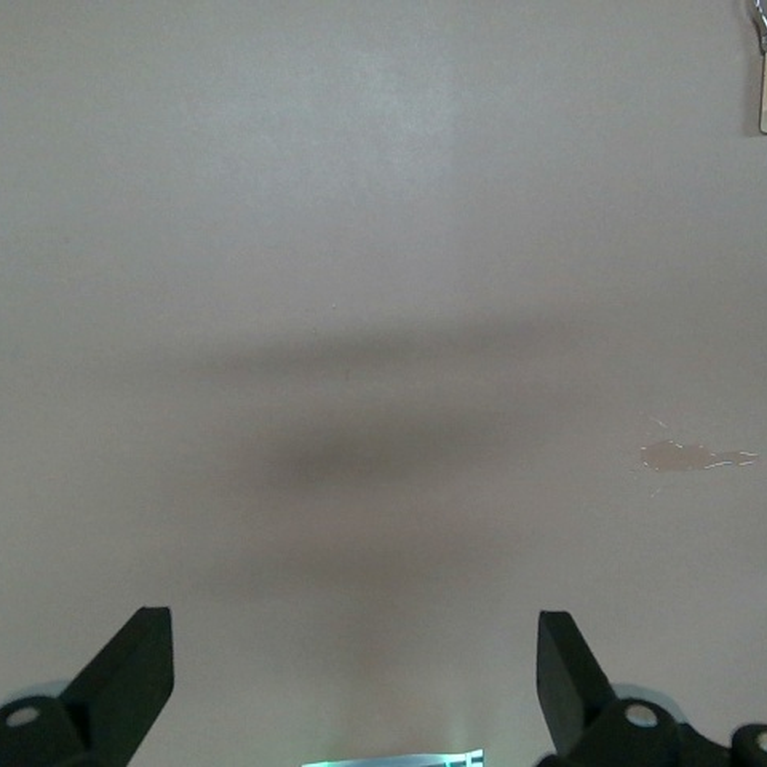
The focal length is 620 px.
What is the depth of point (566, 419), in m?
0.564
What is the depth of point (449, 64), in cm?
47.5
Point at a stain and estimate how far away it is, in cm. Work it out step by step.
Location: (663, 456)
Edges: (641, 455), (756, 455)
Size in pixels = 756 - 641 = 115 px
True size ~ 11.2 cm
Depth = focal length * true size / size in pixels = 620 * 11.2 / 115 = 60.4 cm
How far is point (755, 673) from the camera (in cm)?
65.8
